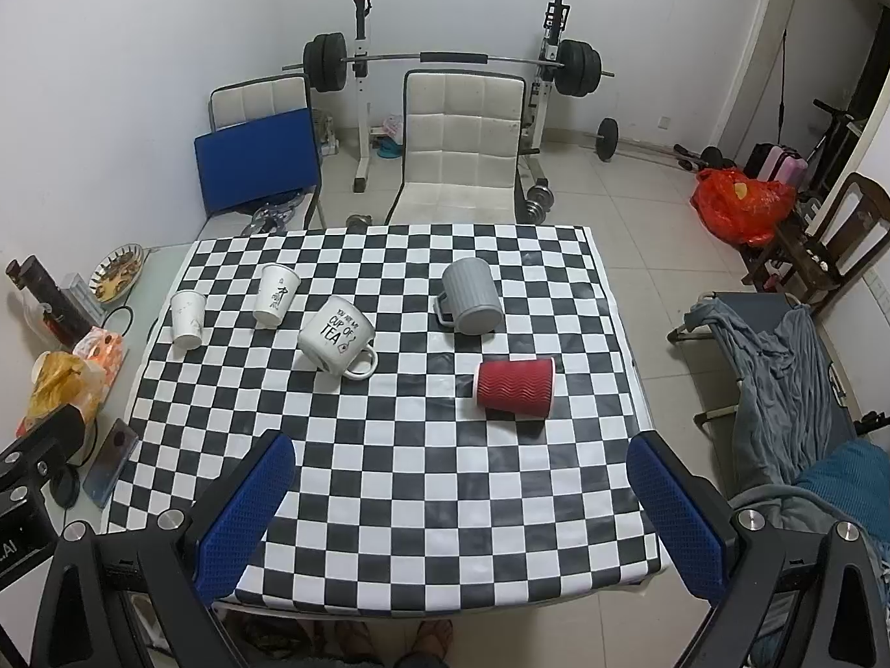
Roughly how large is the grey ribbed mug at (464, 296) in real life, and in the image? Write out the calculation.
Actual span ~ 12.2 cm
Edges: (453, 262), (477, 335)
Span in the image = sqrt((477 - 453)**2 + (335 - 262)**2) = 77 px
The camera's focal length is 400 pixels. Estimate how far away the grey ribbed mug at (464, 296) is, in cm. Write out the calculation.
Depth = focal length * actual span / span in the image = 400 * 12.2 / 77 = 63.4 cm
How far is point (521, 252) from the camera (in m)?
0.763
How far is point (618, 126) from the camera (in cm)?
237.3
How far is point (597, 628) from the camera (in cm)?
88.1
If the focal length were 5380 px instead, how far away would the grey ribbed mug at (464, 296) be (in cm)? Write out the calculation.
Depth = focal length * actual span / span in the image = 5380 * 12.2 / 77 = 852.4 cm
